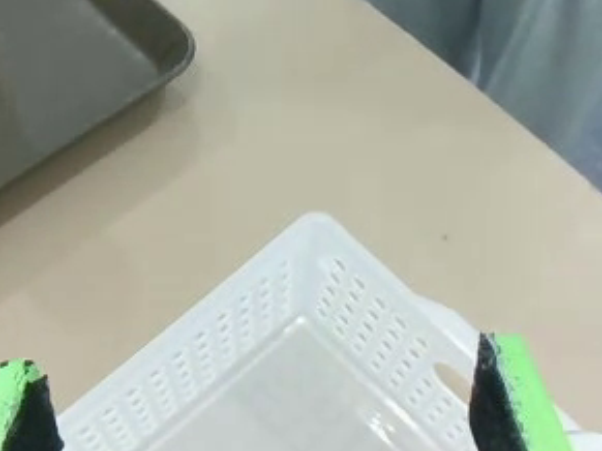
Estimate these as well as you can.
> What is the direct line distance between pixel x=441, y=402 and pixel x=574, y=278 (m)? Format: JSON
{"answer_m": 0.123}
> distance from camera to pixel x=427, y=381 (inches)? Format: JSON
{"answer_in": 12.6}
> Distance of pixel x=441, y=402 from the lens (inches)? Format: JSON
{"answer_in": 12.6}
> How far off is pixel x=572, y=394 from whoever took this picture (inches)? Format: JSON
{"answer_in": 14.2}
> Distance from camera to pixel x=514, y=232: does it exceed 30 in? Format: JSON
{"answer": false}
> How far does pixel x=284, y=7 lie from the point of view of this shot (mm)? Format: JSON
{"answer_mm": 474}
